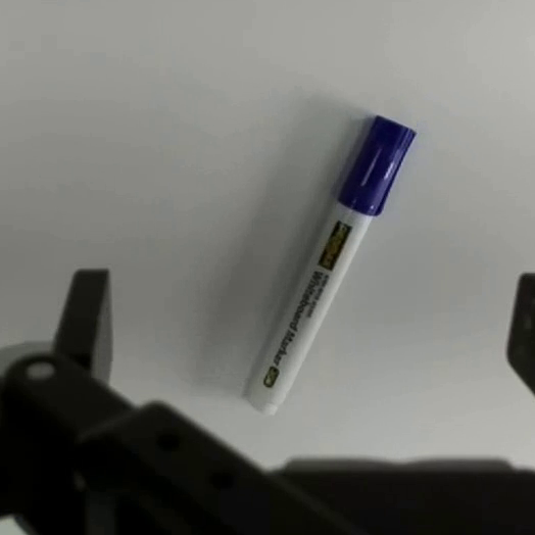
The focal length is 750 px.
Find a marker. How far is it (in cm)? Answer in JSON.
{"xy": [369, 182], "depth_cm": 29.6}
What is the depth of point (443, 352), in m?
0.338
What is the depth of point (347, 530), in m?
0.075
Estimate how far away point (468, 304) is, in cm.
33.3
